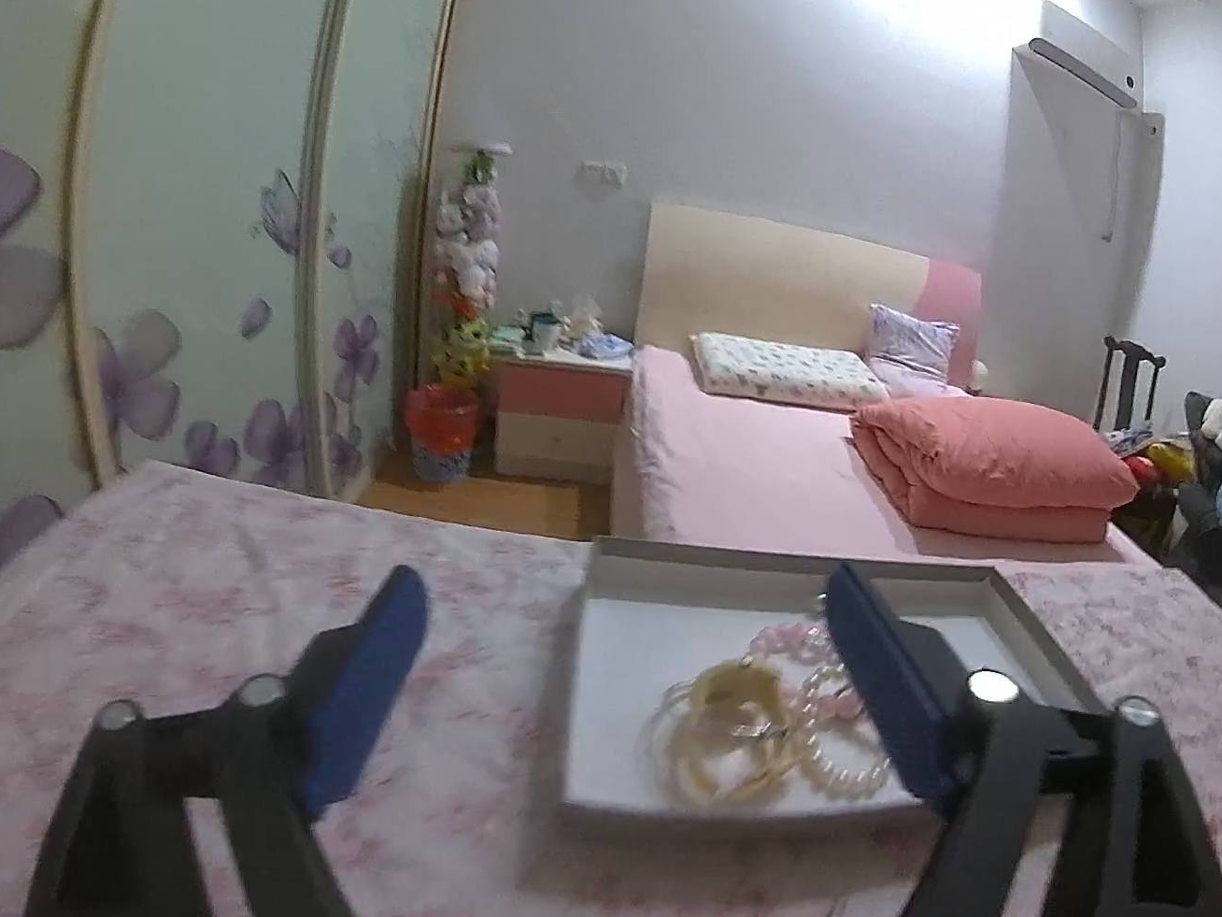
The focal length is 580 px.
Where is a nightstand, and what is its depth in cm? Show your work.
Pixel: (561, 407)
Opposite edges: (552, 479), (563, 349)
Size in pixels = √((563 − 552)² + (479 − 349)²) = 130 px
Actual size ≈ 46.5 cm
Distance from the camera = focal length × actual size ÷ size in pixels = 580 × 46.5 ÷ 130 = 207.5 cm
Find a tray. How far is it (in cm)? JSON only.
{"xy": [664, 613], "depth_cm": 35.8}
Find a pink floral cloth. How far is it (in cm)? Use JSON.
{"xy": [181, 583], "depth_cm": 28.4}
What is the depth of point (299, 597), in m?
0.309
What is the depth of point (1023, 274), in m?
2.149
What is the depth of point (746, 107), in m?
1.939
